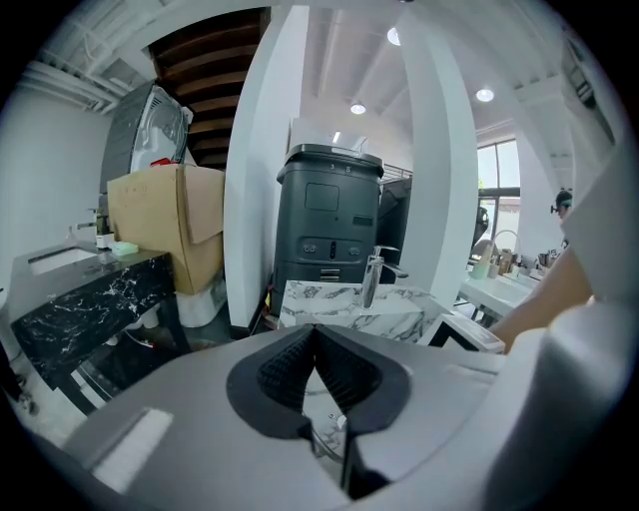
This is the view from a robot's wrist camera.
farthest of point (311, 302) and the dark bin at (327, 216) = dark bin at (327, 216)
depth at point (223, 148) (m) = 1.661
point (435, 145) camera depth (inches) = 17.6
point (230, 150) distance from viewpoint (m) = 0.520
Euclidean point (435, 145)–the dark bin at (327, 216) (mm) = 582
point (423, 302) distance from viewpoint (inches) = 15.6
